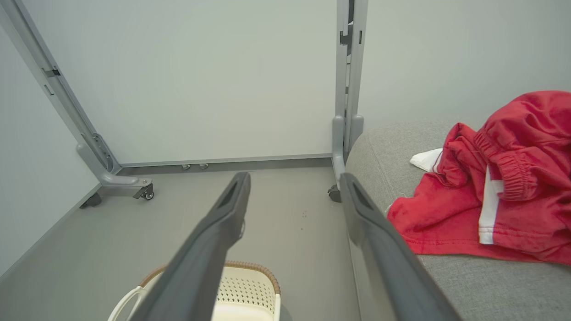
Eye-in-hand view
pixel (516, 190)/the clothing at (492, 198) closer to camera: pixel (516, 190)
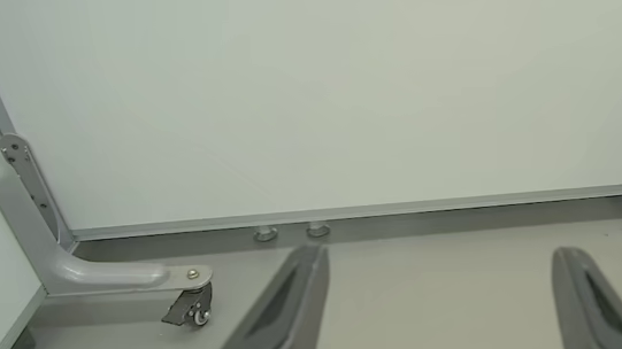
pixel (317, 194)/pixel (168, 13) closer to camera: pixel (168, 13)
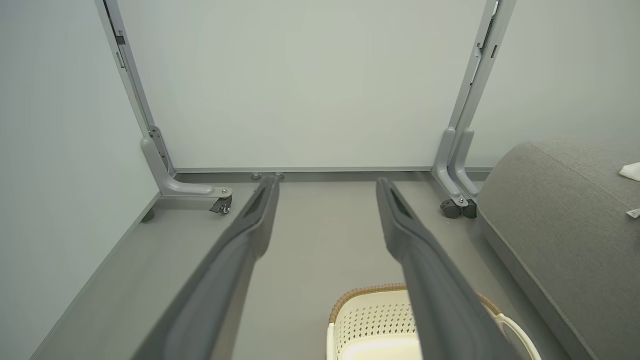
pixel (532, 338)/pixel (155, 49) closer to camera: pixel (532, 338)
